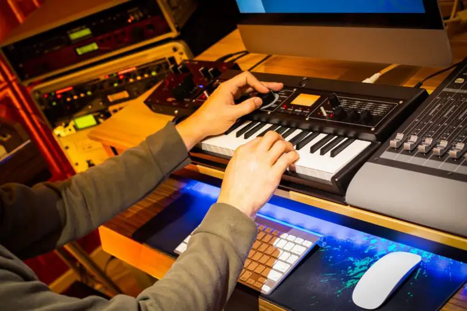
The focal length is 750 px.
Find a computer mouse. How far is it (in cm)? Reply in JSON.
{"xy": [383, 279], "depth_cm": 100.3}
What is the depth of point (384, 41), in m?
1.143
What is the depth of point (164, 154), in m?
1.244
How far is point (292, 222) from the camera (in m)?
1.218
